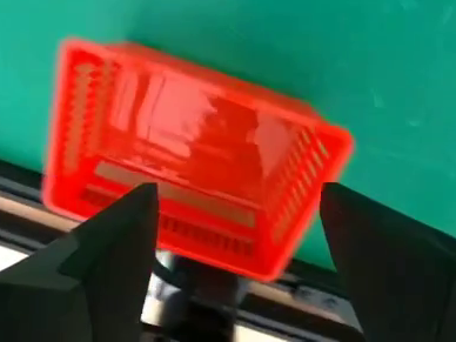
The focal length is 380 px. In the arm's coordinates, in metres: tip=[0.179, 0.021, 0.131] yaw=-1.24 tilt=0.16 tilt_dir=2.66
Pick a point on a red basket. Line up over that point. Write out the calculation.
Red basket: pixel (160, 122)
Going straight down, the gripper lands at: (244, 64)
Gap right in the picture ≈ -0.055 m
Gap up in the picture ≈ -0.039 m
Picture right, in the arm's axes = (cos(yaw), sin(yaw)) = (cos(-1.24), sin(-1.24)) = (0.325, -0.946)
Picture up, in the arm's axes = (-sin(yaw), cos(yaw)) = (0.946, 0.325)
Move = gap right * picture right + gap up * picture up = -0.055 * (0.325, -0.946) + (-0.039) * (0.946, 0.325) = (-0.055, 0.039) m
Goal = tip + move = (0.179, 0.021) + (-0.055, 0.039) = (0.124, 0.060) m
Length of the move = sqrt((-0.055)^2 + 0.039^2) = 0.067 m
Lined up to begin with (within 0.02 m)? 0.067 >= 0.02, so no
